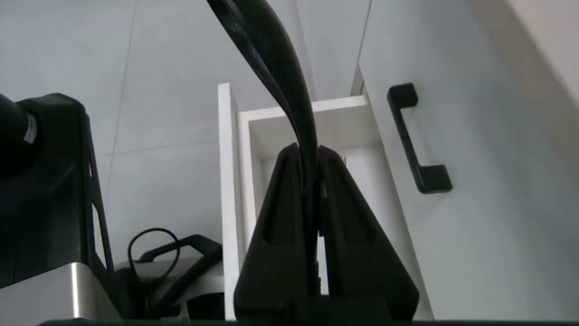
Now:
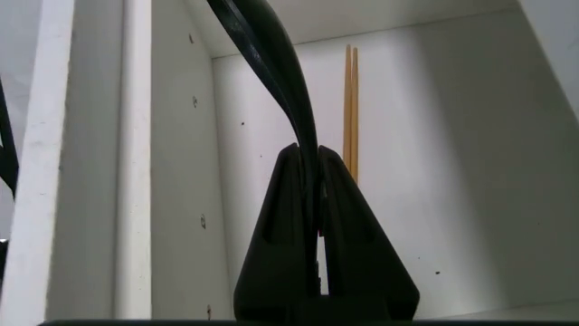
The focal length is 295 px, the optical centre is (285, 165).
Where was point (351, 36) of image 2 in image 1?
[342, 149]
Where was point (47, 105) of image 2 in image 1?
[227, 212]
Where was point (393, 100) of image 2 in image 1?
[365, 188]
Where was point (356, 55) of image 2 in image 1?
[345, 161]
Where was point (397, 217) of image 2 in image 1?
hidden
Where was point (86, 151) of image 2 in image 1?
[238, 228]
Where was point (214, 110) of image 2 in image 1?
[263, 192]
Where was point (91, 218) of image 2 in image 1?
[241, 254]
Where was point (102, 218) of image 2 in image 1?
[242, 254]
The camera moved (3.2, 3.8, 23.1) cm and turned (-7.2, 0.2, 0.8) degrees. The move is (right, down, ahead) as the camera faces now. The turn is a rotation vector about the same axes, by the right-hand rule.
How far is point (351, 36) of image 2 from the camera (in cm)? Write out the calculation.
In image 1: (342, 149)
Lens distortion: small
With the camera's turn undone = (342, 149) rotated by (7.2, -0.2, -0.8) degrees = (341, 111)
Shift in y = 111 − 36 = 75 px
Pixels from centre = 111 − 165 = -54 px
Depth = (focal length × move down − pixels from centre × move ahead) ÷ shift = (295 × 3.8 − (-54) × 23.1) ÷ 75 = (1121 − (-1247.4)) ÷ 75 = 2368.4 ÷ 75 = 31.6 cm
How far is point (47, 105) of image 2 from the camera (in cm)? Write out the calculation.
In image 1: (227, 212)
Lens distortion: small
With the camera's turn undone = (227, 212) rotated by (7.2, -0.2, -0.8) degrees = (227, 175)
Shift in x = 227 − 47 = 180 px
Pixels from centre = 227 − 285 = -58 px
Depth = (focal length × move right − pixels from centre × move ahead) ÷ shift = (295 × 3.2 − (-58) × 23.1) ÷ 180 = (944 − (-1339.8)) ÷ 180 = 2283.8 ÷ 180 = 12.7 cm
